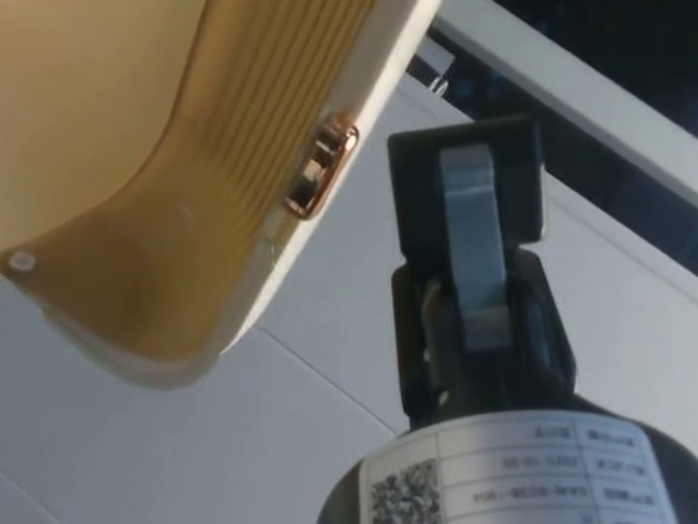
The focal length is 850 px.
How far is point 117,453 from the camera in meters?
1.25

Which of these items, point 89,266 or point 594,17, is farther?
point 594,17

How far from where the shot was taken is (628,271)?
1207mm

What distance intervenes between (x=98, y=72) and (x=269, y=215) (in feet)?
0.73

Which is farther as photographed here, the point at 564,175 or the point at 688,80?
the point at 688,80

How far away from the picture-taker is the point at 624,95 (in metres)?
1.69

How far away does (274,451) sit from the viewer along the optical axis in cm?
122.9

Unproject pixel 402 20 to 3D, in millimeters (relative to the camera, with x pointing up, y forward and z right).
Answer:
(75, 270, 17)

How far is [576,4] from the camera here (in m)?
2.15

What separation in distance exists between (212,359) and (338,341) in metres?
0.86

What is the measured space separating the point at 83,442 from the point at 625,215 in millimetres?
1139

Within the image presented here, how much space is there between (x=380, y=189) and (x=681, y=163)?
2.459 feet

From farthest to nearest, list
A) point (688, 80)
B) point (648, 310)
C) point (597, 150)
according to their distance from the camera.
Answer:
point (688, 80) > point (597, 150) > point (648, 310)

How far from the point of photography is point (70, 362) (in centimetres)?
126.7

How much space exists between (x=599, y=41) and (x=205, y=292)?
1.94m

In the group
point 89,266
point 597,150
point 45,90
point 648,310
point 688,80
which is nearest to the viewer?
point 89,266

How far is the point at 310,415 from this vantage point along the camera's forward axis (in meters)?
1.22

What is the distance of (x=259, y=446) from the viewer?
1232 mm

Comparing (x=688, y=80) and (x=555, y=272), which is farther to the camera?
(x=688, y=80)

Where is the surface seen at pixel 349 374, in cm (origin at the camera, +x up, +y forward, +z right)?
(-16.2, 121.9, 0.1)

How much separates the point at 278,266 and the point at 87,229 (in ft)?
0.52

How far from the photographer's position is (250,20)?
412 mm

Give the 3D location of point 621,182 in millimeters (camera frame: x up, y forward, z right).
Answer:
(159, 1746, 549)
